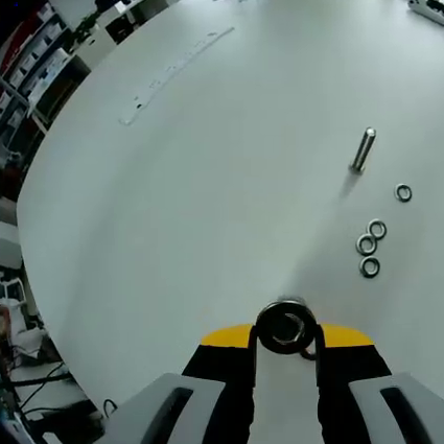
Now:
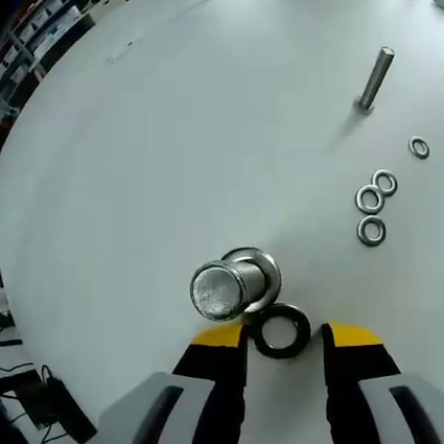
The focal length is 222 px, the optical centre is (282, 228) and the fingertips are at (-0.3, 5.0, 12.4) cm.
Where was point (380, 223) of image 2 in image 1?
[375, 260]
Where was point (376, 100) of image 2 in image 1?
[366, 162]
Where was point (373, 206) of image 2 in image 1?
[369, 249]
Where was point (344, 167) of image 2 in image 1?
[345, 223]
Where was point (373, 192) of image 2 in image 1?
[368, 239]
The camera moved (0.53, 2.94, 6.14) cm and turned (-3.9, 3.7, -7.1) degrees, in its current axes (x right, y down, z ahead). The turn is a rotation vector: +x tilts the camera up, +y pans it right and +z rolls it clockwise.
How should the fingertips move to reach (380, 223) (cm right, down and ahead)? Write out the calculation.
In image 1: (375, 260)
Lens distortion: too large to triangulate
Estimated depth ≈ 13.3 cm
Right of the camera ≈ 6.3 cm
Down from the camera ≈ -0.3 cm
Offset = (right, down, depth) - fingertips = (6.3, -0.3, 13.3) - (-0.3, 5.0, 12.4) = (6.6, -5.3, 0.9) cm
Between the fingers? no
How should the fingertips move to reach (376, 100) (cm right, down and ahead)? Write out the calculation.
In image 1: (366, 162)
Lens distortion: too large to triangulate
Estimated depth ≈ 15.2 cm
Right of the camera ≈ 7.9 cm
Down from the camera ≈ -10.7 cm
Offset = (right, down, depth) - fingertips = (7.9, -10.7, 15.2) - (-0.3, 5.0, 12.4) = (8.2, -15.7, 2.8) cm
Between the fingers? no
